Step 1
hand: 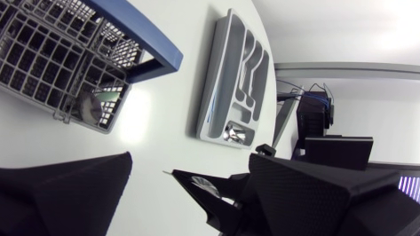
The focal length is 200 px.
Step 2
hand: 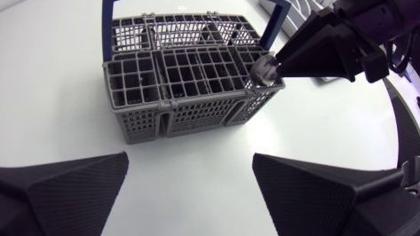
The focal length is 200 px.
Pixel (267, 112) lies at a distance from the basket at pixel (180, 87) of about 22 cm.
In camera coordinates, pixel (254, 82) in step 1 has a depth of 71 cm.
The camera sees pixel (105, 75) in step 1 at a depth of 19 cm.
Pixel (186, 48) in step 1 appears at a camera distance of 45 cm.
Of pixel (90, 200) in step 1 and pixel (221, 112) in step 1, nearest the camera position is pixel (90, 200) in step 1.
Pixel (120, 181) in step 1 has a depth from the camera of 9 cm.
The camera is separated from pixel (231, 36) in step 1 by 57 cm.
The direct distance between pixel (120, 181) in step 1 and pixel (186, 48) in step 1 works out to 41 cm.
